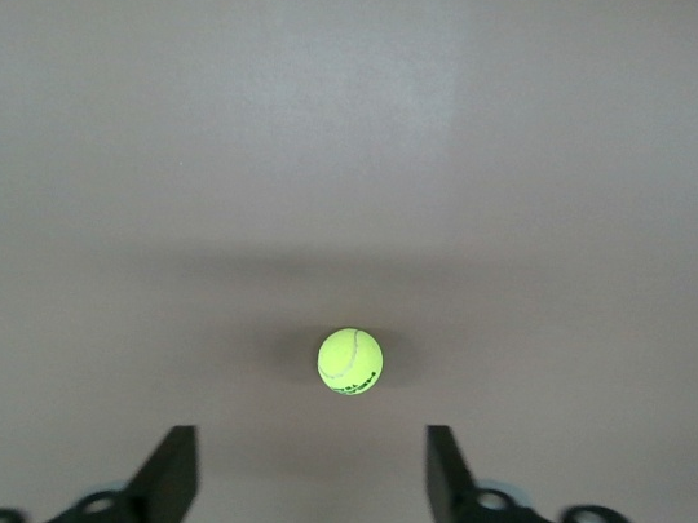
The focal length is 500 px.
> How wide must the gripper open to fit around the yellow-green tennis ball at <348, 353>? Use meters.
about 0.067 m
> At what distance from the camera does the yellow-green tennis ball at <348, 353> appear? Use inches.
about 20.5 in
